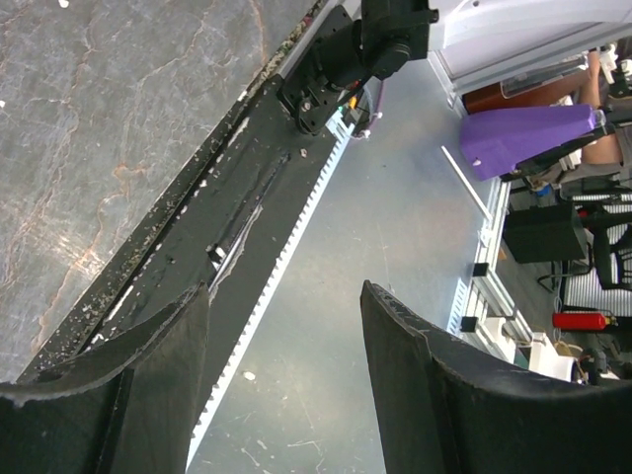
The surface at (23, 105) nearer to the lens than the surface at (319, 47)? -> yes
Under 20 cm from the camera, the surface at (174, 161)? -> no
How far does the surface at (9, 200) lie from the point of view of this shot? -> 27.5 cm
Which is more close to camera, the surface at (627, 281) or the surface at (290, 440)? -> the surface at (290, 440)
